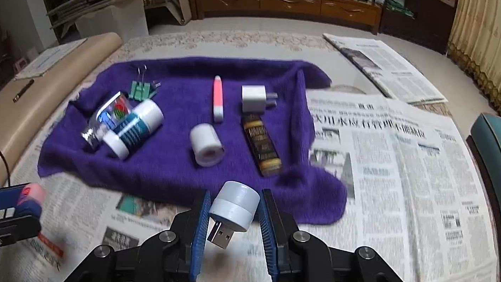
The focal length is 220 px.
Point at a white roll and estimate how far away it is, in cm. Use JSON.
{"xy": [207, 146], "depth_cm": 20.0}
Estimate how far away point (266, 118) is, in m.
0.26
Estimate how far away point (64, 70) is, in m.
0.36
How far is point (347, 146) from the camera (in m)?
0.23
